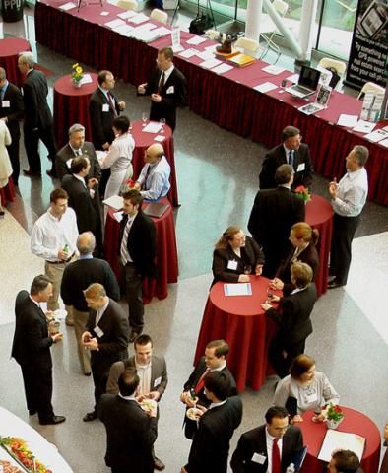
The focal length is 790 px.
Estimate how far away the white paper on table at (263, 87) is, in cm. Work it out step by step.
Endpoints: (253, 87), (277, 86)
True size ≈ 31.1 cm
Apparent size = √((277 - 253)² + (87 - 86)²) = 24 px
Depth = focal length · true size / apparent size = 790 · 31.1 / 24 = 1023.7 cm
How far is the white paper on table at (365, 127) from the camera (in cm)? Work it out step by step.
Endpoints: (355, 124), (373, 129)
True size ≈ 22.5 cm
Apparent size = √((373 - 355)² + (129 - 124)²) = 19 px
Depth = focal length · true size / apparent size = 790 · 22.5 / 19 = 935.5 cm
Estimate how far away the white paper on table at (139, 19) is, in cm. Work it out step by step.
Endpoints: (127, 21), (149, 17)
True size ≈ 33.4 cm
Apparent size = √((149 - 127)² + (21 - 17)²) = 22 px
Depth = focal length · true size / apparent size = 790 · 33.4 / 22 = 1199.4 cm
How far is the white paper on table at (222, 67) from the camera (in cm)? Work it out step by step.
Endpoints: (211, 69), (233, 67)
True size ≈ 29.8 cm
Apparent size = √((233 - 211)² + (69 - 67)²) = 22 px
Depth = focal length · true size / apparent size = 790 · 29.8 / 22 = 1070.1 cm
